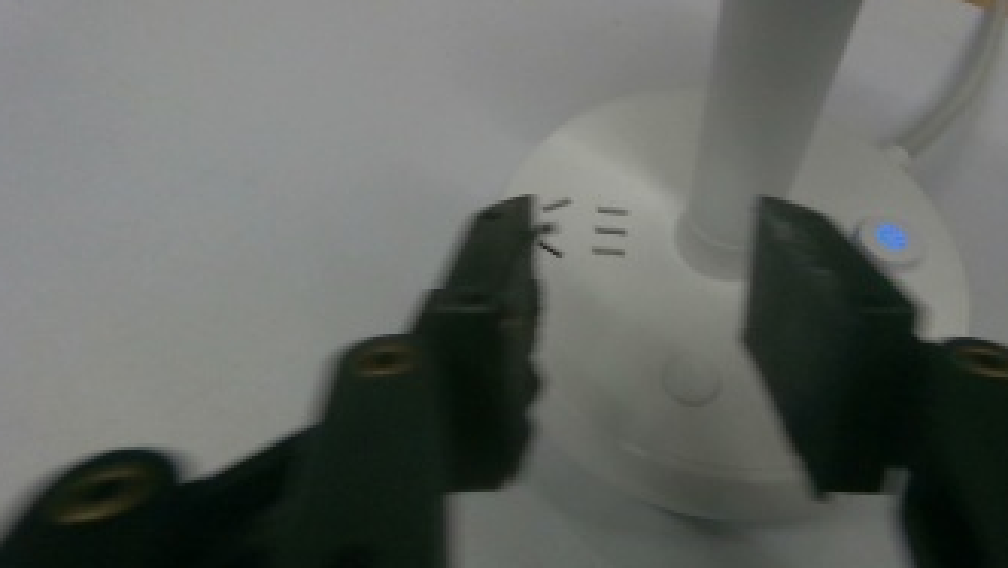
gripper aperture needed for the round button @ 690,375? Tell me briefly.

Approximately 1.2cm.

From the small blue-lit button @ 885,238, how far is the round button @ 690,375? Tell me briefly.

roughly 6.2cm

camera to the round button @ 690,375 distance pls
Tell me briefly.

The depth is 14.1cm.

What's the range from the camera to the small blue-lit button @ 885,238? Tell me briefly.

16.1cm or so.

